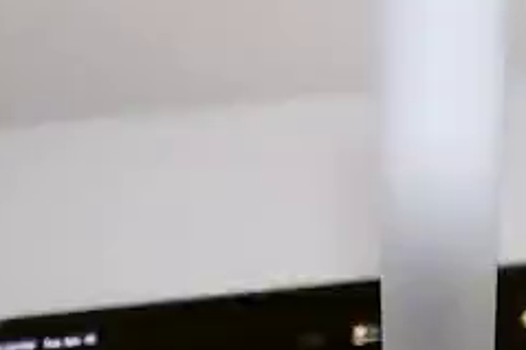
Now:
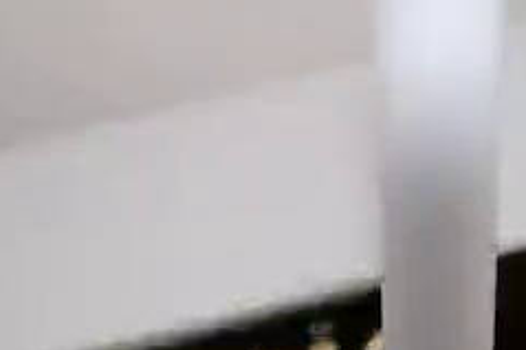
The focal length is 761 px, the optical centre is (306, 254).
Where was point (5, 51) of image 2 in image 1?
[108, 26]
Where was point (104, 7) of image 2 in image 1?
out of view
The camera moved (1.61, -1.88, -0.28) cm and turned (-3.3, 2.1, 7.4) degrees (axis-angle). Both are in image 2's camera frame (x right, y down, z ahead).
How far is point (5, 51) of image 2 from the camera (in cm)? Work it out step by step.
In image 1: (108, 26)
Lens distortion: small
Without the rotation = (108, 26) rotated by (3.3, -2.1, -7.4) degrees = (42, 5)
Shift in y = 5 - 51 = -46 px
Pixels from centre = 5 - 254 = -249 px
Depth = (focal length × move down - pixels from centre × move ahead) / shift = (761 × (-1.88) - (-249) × (-0.28)) / (-46) = (-1430.68 - 69.72) / (-46) = -1500.4 / (-46) = 32.6 cm
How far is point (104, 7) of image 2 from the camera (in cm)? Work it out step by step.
In image 1: out of view, so can't triangulate
Depth by eye ≈ 31.2 cm
